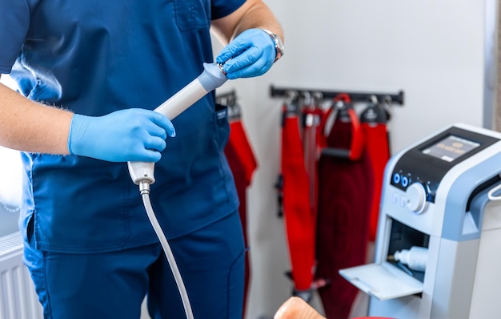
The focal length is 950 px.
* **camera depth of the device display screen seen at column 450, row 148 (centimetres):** 197.5
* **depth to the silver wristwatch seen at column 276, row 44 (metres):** 1.820
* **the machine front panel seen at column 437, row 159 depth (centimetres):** 196.2
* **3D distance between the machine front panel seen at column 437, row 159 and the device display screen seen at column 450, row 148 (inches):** 1.6
